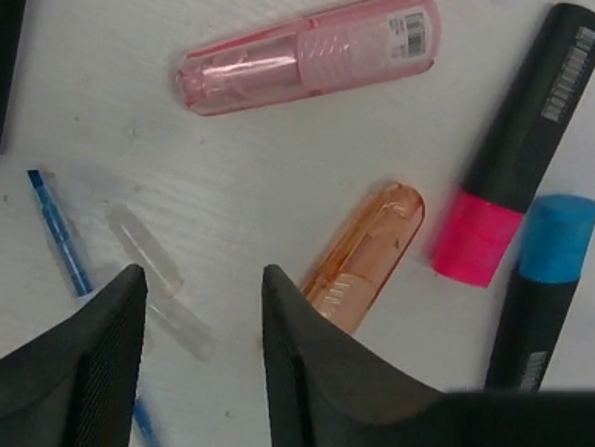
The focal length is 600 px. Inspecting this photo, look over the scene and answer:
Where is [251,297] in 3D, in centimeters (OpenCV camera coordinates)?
(-1.8, 2.8, 22.6)

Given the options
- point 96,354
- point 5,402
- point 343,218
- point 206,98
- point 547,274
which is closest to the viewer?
point 5,402

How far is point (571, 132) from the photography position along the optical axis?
24.7cm

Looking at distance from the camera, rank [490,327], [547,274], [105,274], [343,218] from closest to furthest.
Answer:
1. [105,274]
2. [343,218]
3. [547,274]
4. [490,327]

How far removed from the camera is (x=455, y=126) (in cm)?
22.7

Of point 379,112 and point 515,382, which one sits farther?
point 515,382

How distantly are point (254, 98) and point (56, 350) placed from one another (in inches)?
4.46

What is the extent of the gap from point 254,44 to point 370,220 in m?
0.08

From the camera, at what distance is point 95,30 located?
17.1cm

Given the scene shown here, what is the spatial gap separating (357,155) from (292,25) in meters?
0.06

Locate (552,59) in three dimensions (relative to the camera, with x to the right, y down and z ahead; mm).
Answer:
(88, -57, 217)

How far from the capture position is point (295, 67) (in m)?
0.18

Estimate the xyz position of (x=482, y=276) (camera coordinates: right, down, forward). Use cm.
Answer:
(7.0, 2.0, 24.0)

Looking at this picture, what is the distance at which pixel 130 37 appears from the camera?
0.575 feet

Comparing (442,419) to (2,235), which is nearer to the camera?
(442,419)

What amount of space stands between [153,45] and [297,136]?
57mm

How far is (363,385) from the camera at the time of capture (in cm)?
8.2

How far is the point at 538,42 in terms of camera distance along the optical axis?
8.67 inches

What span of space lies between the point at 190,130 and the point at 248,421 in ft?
0.41

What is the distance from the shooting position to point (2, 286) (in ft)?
0.62

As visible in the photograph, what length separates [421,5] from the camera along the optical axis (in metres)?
0.19

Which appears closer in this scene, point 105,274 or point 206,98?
point 206,98
